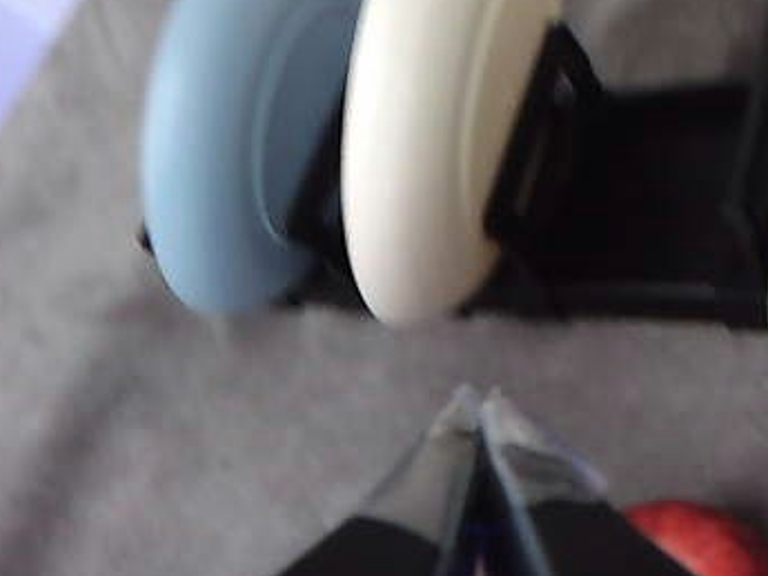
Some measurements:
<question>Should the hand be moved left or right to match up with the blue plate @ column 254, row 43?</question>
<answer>Left</answer>
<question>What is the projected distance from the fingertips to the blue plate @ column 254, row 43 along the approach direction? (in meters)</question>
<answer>0.31 m</answer>
